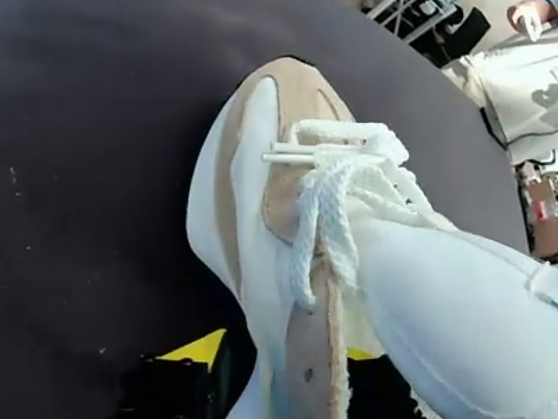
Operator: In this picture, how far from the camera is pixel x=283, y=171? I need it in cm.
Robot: 10.4 centimetres
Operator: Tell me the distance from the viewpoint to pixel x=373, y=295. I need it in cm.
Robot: 8.1 centimetres
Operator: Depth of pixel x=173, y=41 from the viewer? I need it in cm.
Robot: 18.8 centimetres
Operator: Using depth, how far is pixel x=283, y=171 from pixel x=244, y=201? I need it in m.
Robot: 0.018 metres
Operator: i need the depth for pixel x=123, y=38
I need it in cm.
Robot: 16.7 centimetres
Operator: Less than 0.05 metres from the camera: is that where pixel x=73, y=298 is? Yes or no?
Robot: no
